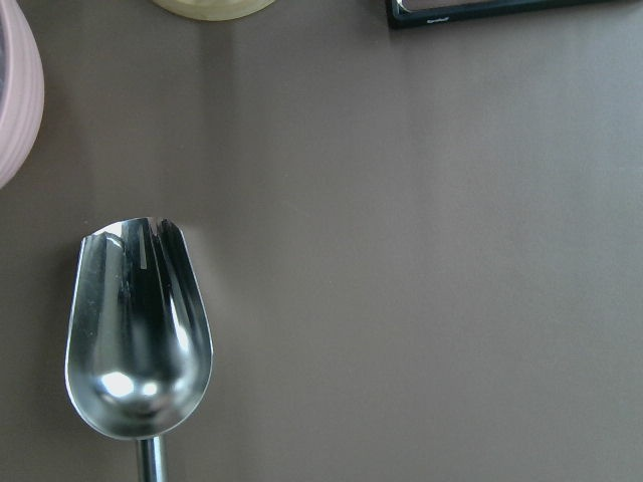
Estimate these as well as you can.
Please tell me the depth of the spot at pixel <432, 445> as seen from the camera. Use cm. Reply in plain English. The camera's distance to the spot at pixel <432, 445> comes out to 34.9 cm.
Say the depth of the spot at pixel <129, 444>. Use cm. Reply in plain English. The camera is separated from the spot at pixel <129, 444> by 34.3 cm.
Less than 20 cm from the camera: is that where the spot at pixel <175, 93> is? Nope
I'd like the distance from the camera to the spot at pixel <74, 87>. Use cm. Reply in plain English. The depth of the spot at pixel <74, 87> is 33.6 cm.
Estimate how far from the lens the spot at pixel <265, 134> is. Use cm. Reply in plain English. The depth of the spot at pixel <265, 134> is 34.0 cm.
